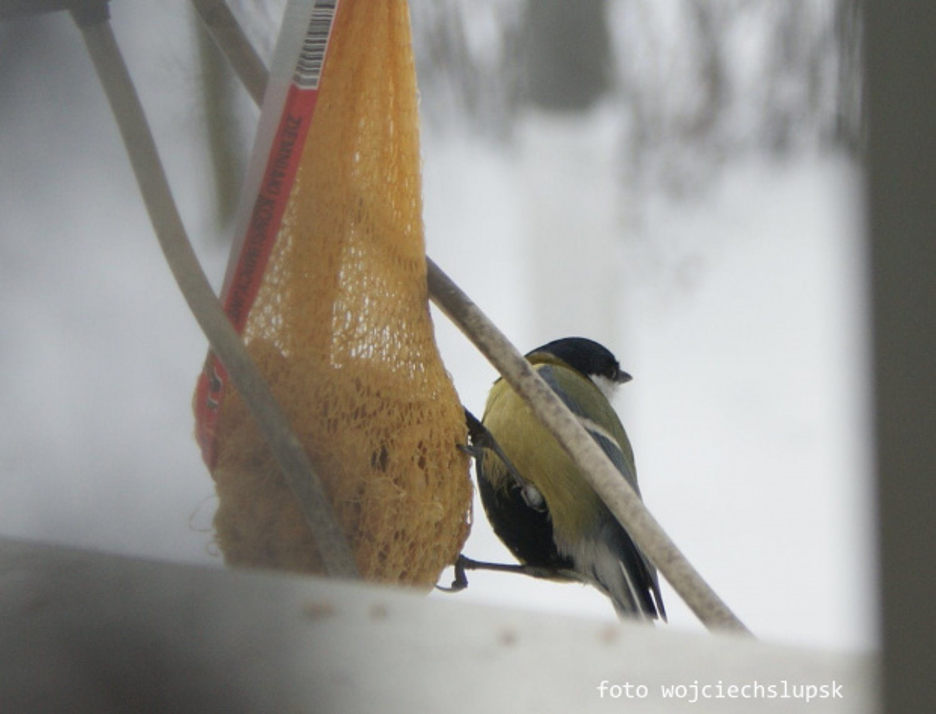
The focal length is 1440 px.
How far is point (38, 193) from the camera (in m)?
0.354
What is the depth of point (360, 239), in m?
0.512
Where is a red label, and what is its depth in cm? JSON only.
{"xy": [255, 254], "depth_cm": 48.3}
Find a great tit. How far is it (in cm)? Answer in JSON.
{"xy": [556, 482], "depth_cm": 64.7}
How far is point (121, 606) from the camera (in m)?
0.353
